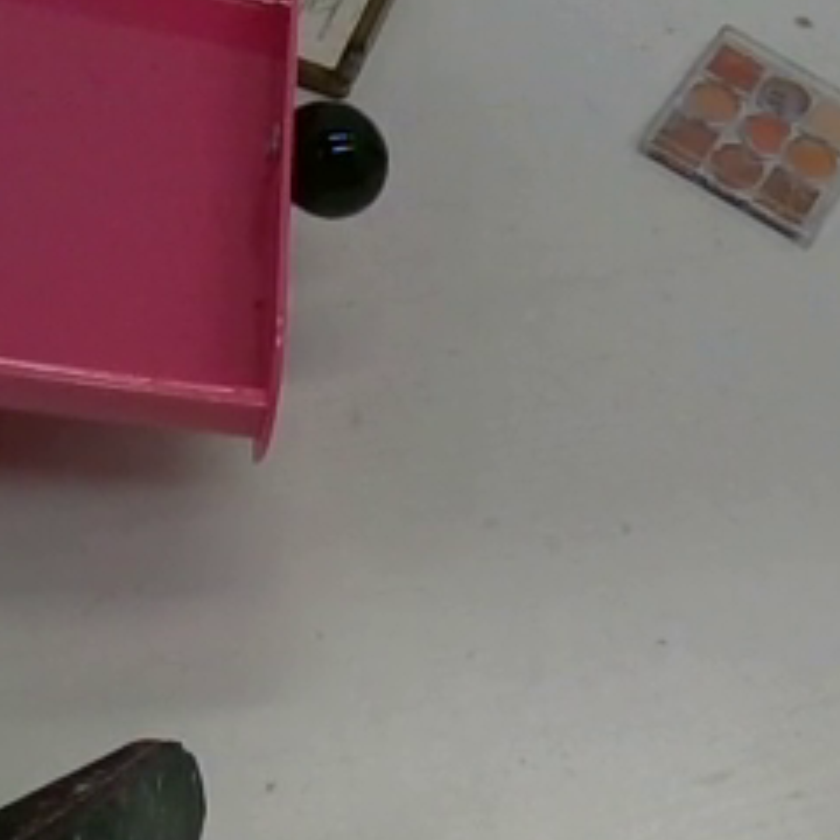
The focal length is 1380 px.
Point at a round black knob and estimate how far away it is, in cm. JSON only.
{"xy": [337, 155], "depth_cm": 35.4}
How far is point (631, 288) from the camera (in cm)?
46.3
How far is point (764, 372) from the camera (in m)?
0.46
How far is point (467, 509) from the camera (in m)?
0.42
